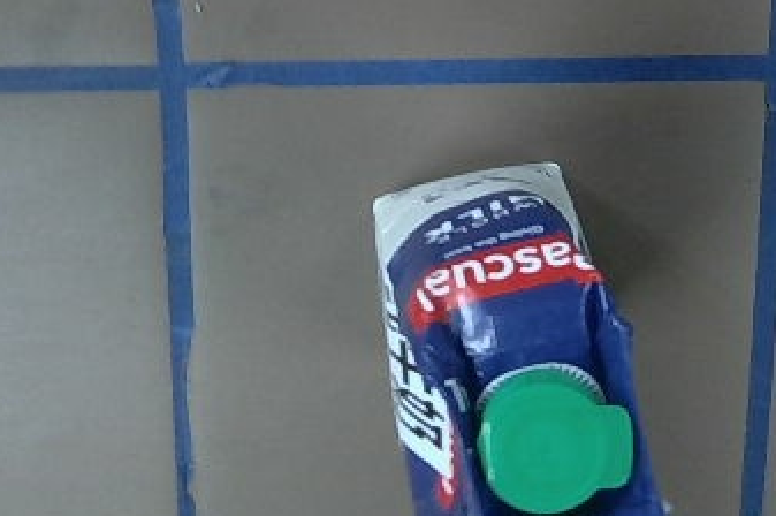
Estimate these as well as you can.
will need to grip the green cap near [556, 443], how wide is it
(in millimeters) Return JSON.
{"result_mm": 32}
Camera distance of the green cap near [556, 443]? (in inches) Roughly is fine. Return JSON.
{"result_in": 9}
